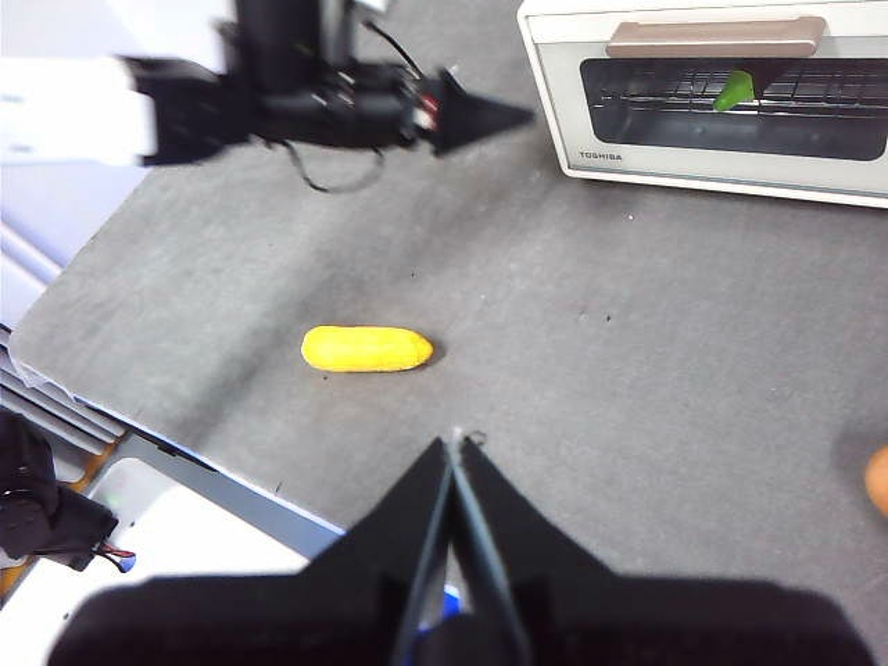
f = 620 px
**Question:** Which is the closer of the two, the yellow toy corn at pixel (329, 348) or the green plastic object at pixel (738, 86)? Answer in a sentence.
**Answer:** For the yellow toy corn at pixel (329, 348) versus the green plastic object at pixel (738, 86), closer to the camera is the green plastic object.

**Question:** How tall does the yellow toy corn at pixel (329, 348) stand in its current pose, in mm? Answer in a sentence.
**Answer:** The yellow toy corn at pixel (329, 348) rises 42mm from the table.

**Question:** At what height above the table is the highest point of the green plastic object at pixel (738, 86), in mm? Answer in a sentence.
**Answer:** The top of the green plastic object at pixel (738, 86) is 136mm above the table.

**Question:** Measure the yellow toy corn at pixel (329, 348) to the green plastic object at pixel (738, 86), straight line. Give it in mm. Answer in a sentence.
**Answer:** The straight-line distance between the yellow toy corn at pixel (329, 348) and the green plastic object at pixel (738, 86) is 396mm.

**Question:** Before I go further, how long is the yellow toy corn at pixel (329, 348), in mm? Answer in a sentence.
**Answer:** The real-world length of the yellow toy corn at pixel (329, 348) comes to approximately 128mm.

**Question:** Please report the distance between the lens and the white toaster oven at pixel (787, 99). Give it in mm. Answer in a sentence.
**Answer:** The range from the camera to the white toaster oven at pixel (787, 99) is 448mm.

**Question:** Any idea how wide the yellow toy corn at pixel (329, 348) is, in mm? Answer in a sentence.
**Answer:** The estimated width of the yellow toy corn at pixel (329, 348) is 41mm.

